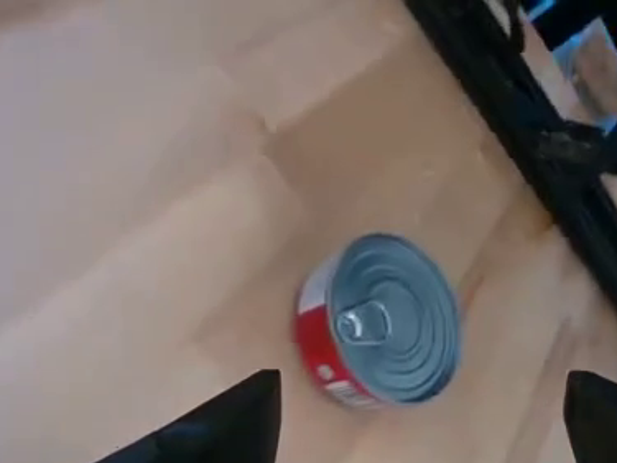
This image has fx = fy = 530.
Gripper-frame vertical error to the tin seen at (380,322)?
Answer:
1.7 inches down
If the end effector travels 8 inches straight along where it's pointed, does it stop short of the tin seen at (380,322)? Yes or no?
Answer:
No
